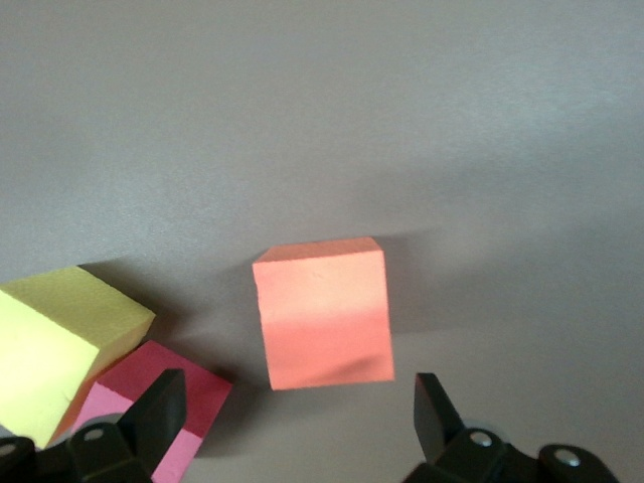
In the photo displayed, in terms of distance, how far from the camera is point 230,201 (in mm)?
232

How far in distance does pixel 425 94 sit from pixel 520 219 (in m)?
0.09

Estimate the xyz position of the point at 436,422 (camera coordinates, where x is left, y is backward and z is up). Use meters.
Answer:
(-0.034, -0.120, -0.055)

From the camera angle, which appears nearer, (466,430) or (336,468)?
(466,430)

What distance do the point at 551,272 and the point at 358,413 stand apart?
14.7 cm

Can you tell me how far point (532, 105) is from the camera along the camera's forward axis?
8.71 inches

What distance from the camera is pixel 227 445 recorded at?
25.1cm

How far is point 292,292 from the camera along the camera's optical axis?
178 millimetres

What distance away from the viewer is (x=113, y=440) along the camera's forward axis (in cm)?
10.2

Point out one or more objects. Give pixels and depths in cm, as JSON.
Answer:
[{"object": "orange block", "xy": [322, 312], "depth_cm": 17.8}, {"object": "yellow block", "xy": [60, 342], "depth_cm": 18.3}]

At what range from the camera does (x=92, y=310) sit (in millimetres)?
207

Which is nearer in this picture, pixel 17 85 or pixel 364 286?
pixel 364 286

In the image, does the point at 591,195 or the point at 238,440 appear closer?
the point at 591,195

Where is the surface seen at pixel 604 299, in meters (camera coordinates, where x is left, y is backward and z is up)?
(-0.169, -0.234, -0.032)

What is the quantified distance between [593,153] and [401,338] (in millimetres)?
155

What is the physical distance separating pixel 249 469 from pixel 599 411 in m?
0.23

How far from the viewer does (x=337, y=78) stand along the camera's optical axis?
222mm

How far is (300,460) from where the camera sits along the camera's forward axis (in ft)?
0.82
